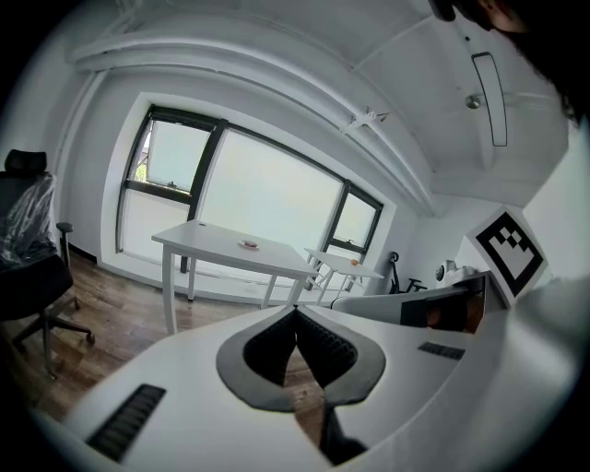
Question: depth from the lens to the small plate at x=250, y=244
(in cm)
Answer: Depth: 83.6 centimeters.

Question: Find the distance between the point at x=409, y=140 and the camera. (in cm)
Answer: The camera is 141.9 centimeters from the point at x=409, y=140.

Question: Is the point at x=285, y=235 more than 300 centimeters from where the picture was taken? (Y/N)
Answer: N

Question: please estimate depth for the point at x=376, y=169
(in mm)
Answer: 1540 millimeters.

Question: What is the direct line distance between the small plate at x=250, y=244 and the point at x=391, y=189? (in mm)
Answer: About 2038 millimeters apart.

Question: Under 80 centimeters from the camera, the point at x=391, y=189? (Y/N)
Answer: N

